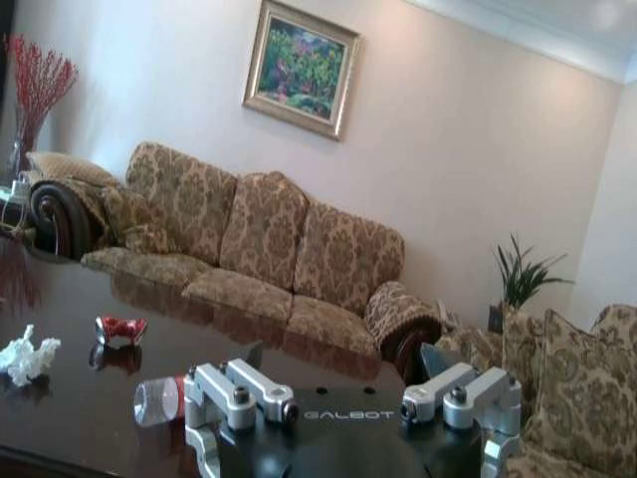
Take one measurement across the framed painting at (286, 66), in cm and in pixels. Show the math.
True span ≈ 79.3 cm
Edges: (252, 60), (351, 79)
Apparent span = √((351 - 252)² + (79 - 60)²) = 101 px
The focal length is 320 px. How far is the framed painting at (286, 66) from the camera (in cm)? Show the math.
Depth = focal length × true span / apparent span = 320 × 79.3 / 101 = 251.2 cm
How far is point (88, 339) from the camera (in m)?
0.835
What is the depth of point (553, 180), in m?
2.708
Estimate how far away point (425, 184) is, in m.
2.659
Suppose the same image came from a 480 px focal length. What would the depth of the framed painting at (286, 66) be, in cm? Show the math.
Depth = focal length × true span / apparent span = 480 × 79.3 / 101 = 376.9 cm
